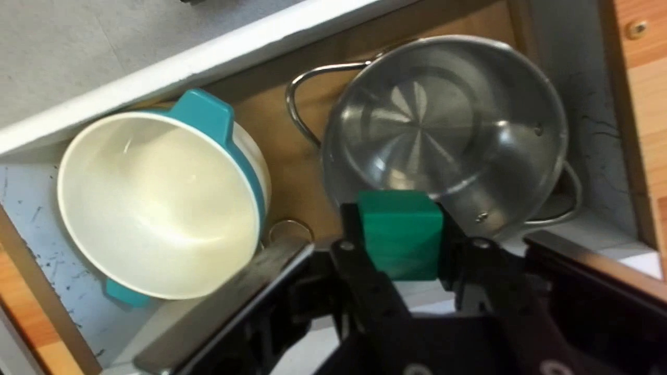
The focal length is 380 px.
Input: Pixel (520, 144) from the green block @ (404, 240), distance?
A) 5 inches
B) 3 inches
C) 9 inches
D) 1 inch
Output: A) 5 inches
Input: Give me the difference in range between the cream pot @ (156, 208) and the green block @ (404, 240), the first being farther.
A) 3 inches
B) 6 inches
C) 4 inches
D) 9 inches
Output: B) 6 inches
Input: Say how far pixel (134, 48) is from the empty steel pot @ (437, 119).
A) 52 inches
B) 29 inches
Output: B) 29 inches
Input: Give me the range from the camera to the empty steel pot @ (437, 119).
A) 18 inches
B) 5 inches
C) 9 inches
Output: C) 9 inches
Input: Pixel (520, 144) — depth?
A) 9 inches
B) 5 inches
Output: A) 9 inches
